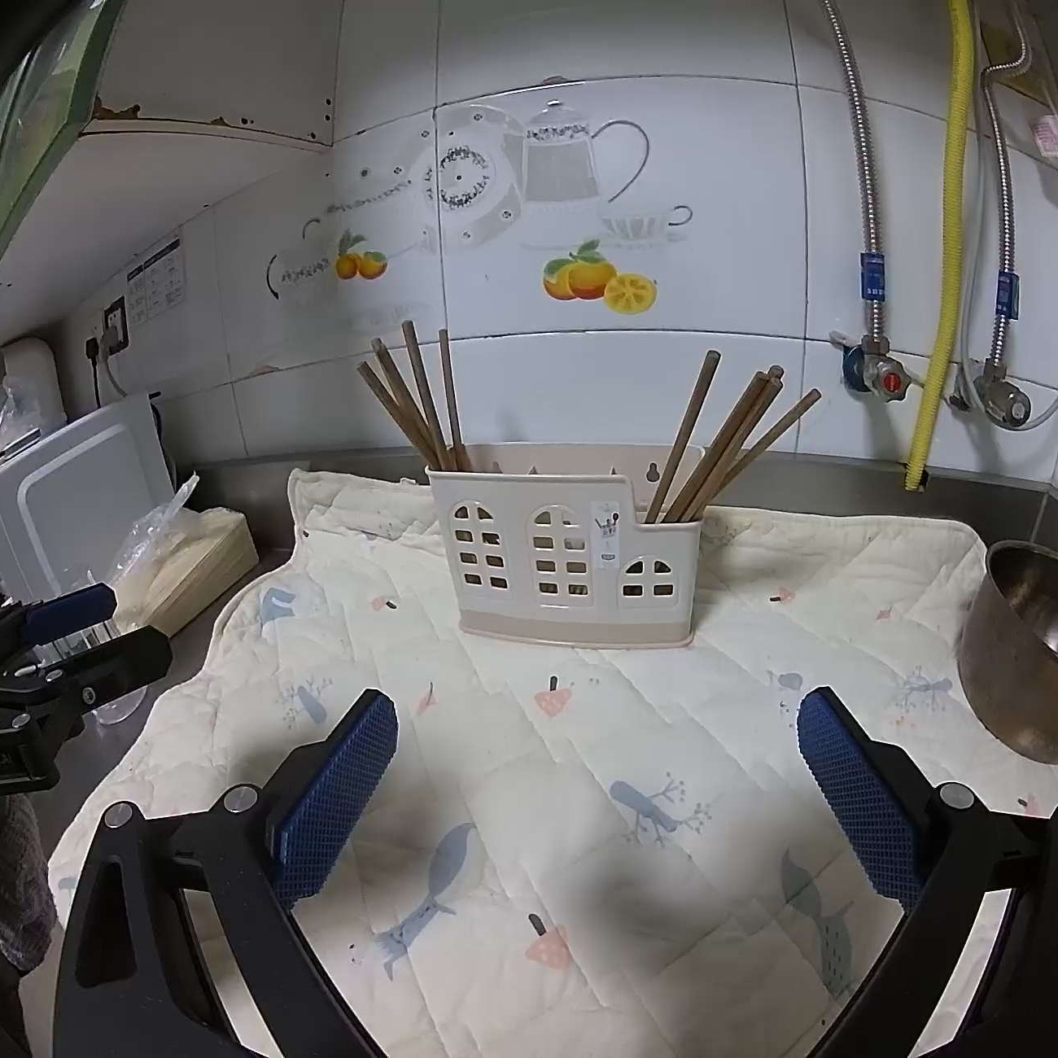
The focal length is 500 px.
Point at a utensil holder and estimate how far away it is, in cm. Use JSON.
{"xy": [552, 556], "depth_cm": 35.4}
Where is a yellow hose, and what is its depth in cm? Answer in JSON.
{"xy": [954, 262], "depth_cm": 28.1}
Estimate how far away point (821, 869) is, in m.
0.210
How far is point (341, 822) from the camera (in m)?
0.073
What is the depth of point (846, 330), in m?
0.373
